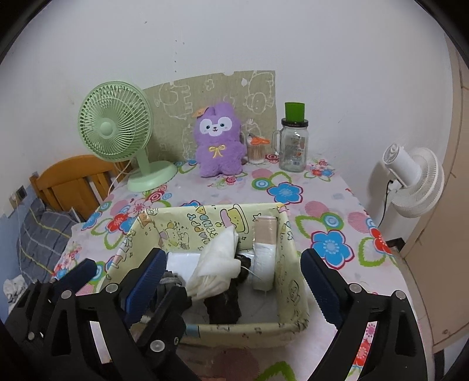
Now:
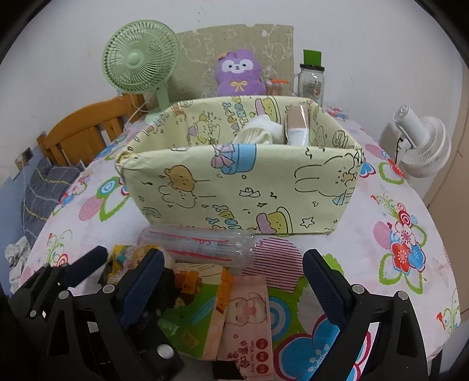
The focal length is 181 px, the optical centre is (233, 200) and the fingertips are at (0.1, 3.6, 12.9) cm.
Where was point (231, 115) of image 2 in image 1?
[197, 226]
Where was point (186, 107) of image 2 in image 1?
[154, 215]
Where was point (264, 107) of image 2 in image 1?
[230, 218]
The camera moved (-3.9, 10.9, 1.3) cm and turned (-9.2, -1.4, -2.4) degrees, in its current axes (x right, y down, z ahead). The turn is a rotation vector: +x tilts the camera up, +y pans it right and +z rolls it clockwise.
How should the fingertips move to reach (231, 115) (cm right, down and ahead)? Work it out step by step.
Match in image 1: (197, 226)
Lens distortion: too large to triangulate
Estimated depth ≈ 22.6 cm
Right of the camera ≈ -0.3 cm
Down from the camera ≈ -11.5 cm
Offset = (right, down, depth) − fingertips = (-0.3, -11.5, 22.6) − (0.1, 3.6, 12.9) = (-0.4, -15.1, 9.7) cm
If I closed now, would that point be between the fingertips? no
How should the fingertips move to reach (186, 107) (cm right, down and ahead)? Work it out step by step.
Match in image 1: (154, 215)
Lens distortion: too large to triangulate
Estimated depth ≈ 22.3 cm
Right of the camera ≈ -6.4 cm
Down from the camera ≈ -13.0 cm
Offset = (right, down, depth) − fingertips = (-6.4, -13.0, 22.3) − (0.1, 3.6, 12.9) = (-6.5, -16.6, 9.4) cm
If I closed now, would that point be between the fingertips? no
